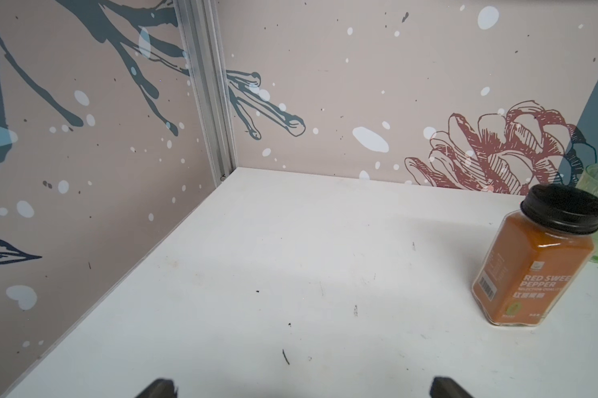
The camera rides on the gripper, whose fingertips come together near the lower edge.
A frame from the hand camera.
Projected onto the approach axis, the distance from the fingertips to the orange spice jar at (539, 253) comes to 10 cm.
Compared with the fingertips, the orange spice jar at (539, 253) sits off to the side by 16 cm to the right.
